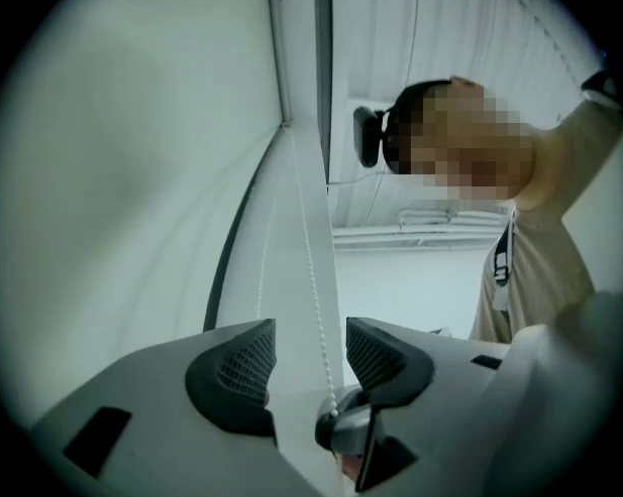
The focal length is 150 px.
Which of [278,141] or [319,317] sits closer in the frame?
[319,317]

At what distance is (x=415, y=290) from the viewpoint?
5.935 feet

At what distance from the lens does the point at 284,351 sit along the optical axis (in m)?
0.222

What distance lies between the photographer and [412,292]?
1.799 metres

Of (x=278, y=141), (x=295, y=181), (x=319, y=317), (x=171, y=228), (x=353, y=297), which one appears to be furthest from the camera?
(x=353, y=297)

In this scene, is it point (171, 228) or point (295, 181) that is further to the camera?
point (295, 181)

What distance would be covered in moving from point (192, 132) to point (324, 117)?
1236 millimetres

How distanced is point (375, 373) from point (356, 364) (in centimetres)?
2.0

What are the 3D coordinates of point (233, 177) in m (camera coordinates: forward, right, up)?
(0.341, -0.196, 0.178)

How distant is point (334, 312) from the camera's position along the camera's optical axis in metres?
0.253

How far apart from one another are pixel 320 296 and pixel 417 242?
7.964 feet

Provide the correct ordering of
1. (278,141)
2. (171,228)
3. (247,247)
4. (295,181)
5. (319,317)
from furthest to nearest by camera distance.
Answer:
(278,141)
(295,181)
(247,247)
(319,317)
(171,228)

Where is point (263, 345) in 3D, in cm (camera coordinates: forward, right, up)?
(7.5, -2.7, -5.4)

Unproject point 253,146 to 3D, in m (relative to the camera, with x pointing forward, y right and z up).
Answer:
(0.438, -0.193, 0.342)

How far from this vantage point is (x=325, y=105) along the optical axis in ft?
3.005

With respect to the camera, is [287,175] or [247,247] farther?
[287,175]

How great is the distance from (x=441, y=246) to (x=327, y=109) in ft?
8.283

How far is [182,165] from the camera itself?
0.178 meters

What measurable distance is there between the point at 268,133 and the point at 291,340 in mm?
745

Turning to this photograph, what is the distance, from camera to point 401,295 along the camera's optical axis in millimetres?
1790

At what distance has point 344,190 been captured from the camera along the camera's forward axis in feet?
5.501

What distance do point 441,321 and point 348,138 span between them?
2.484 meters

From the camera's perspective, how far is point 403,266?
1981 millimetres
